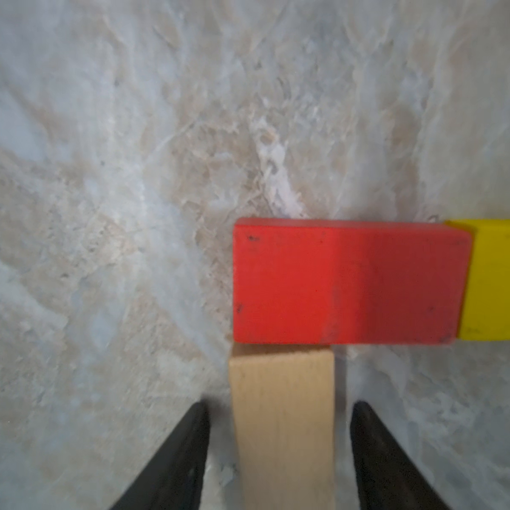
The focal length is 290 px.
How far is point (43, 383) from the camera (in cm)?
9.1
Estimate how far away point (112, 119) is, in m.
0.07
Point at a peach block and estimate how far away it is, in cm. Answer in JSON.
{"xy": [281, 398], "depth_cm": 8.0}
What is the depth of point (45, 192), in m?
0.08
